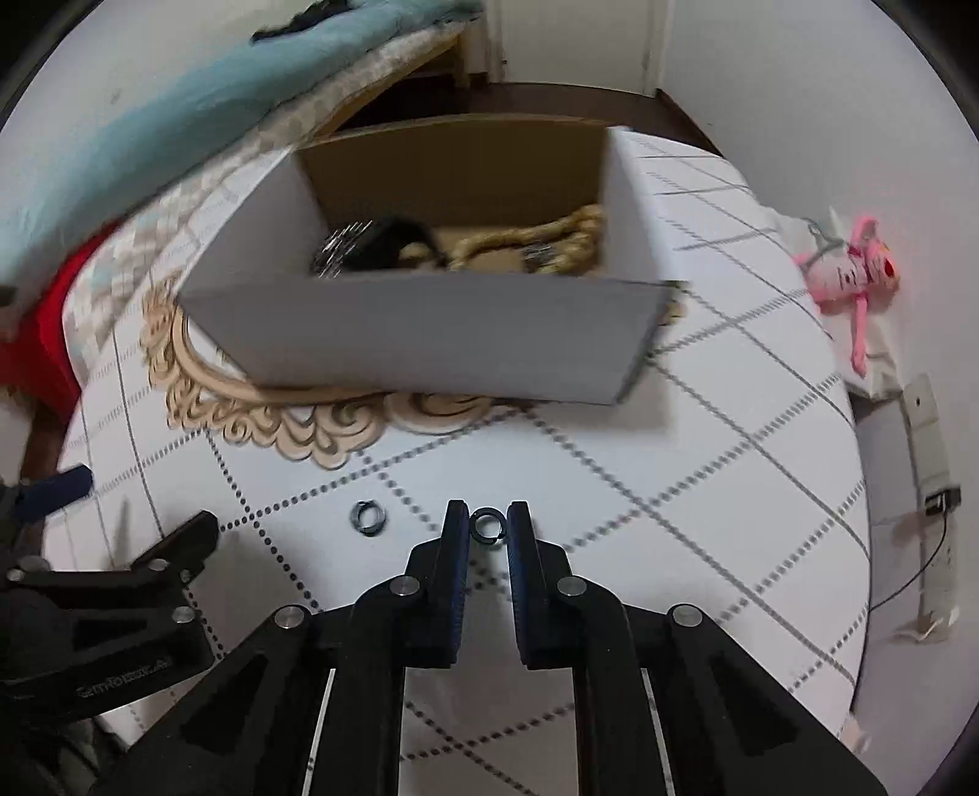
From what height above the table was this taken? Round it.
5 inches

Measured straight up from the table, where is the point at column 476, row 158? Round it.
2 inches

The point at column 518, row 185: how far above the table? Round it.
1 inch

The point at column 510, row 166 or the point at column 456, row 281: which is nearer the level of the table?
the point at column 510, row 166

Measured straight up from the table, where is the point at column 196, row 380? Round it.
0 inches

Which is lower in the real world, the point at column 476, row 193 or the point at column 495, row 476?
the point at column 495, row 476

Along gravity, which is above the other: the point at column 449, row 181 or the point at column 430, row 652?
the point at column 430, row 652

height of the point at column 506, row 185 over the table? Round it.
1 inch

